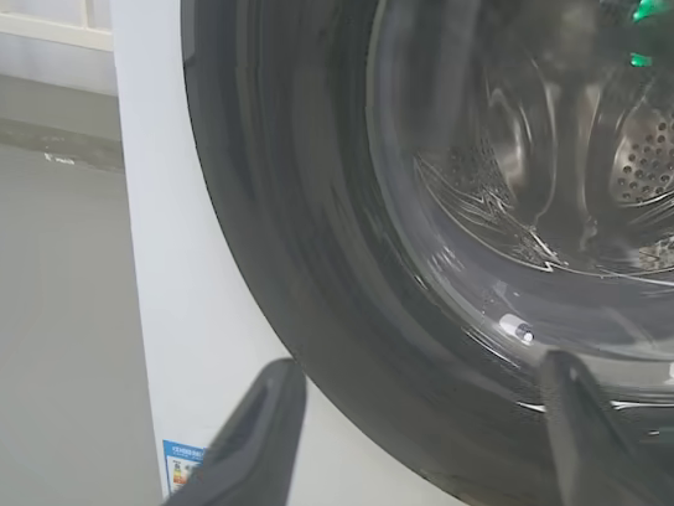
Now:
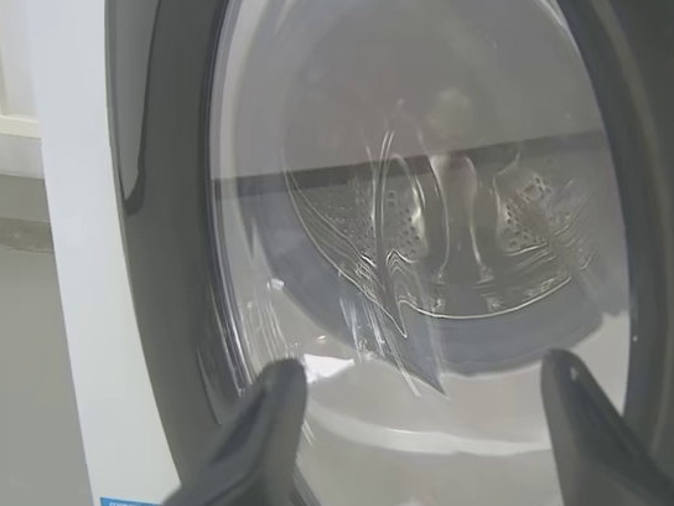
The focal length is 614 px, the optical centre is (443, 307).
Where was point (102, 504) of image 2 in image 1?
[164, 445]
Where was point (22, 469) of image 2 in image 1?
[91, 395]
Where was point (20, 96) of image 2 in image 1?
[103, 8]
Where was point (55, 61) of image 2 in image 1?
out of view
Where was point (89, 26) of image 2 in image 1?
out of view
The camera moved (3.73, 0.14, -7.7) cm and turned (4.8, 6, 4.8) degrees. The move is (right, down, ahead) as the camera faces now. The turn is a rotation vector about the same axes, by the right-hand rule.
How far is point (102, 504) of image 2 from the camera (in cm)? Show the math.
Match in image 1: (164, 445)
Lens distortion: small
Corrected for the turn = (164, 445) rotated by (-4.8, -6, -4.8) degrees = (90, 537)
Shift in y = 537 - 504 = 33 px
Pixels from centre = 537 - 307 = 230 px
Depth = (focal length × move down - pixels from centre × move ahead) / shift = (614 × 0.14 - 230 × (-7.7)) / 33 = (85.96 - (-1771)) / 33 = 1856.96 / 33 = 56.3 cm
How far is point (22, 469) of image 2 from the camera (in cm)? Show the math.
Match in image 1: (91, 395)
Lens distortion: too large to triangulate
Depth ≈ 74.6 cm
